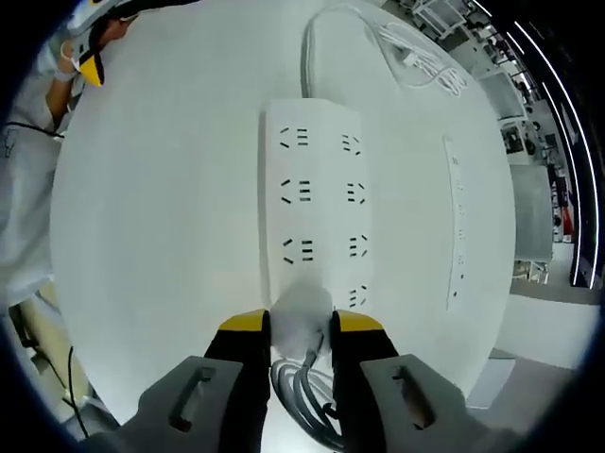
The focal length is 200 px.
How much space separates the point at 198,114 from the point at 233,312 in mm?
191

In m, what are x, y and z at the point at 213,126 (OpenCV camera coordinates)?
(-0.082, -0.093, 0.158)

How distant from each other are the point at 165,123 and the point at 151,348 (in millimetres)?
228

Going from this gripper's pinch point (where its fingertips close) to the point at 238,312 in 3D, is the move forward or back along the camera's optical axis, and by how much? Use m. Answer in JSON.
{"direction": "forward", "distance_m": 0.037}

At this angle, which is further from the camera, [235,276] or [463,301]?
[463,301]

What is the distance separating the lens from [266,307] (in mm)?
173

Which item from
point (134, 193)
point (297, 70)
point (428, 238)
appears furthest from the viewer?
point (428, 238)

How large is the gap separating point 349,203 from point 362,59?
241 mm

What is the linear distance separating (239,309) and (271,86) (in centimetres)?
22.8

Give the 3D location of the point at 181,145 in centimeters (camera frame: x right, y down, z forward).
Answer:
(-11.0, -7.4, 14.9)

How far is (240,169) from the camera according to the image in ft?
0.544

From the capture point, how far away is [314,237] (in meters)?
0.149

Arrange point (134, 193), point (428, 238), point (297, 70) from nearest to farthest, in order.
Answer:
point (134, 193)
point (297, 70)
point (428, 238)

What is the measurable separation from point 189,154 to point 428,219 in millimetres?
287

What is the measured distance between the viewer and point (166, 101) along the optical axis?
0.140 meters

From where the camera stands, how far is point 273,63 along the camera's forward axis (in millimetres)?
176

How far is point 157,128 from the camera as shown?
13.9 cm

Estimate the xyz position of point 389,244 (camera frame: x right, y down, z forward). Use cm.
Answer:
(9.9, 2.1, 20.7)

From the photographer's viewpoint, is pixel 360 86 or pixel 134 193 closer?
pixel 134 193

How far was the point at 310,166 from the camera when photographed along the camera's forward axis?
151 millimetres

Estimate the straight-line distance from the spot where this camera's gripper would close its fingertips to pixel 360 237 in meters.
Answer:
0.070

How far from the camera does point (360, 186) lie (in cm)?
16.5

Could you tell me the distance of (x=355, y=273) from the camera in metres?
0.160

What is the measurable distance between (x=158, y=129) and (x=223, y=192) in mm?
99

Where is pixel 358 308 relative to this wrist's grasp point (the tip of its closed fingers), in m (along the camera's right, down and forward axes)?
(0.040, 0.017, 0.034)

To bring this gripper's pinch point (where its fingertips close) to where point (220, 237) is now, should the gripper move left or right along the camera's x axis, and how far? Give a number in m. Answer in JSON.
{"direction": "left", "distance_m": 0.080}

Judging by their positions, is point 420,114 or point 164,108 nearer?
point 164,108
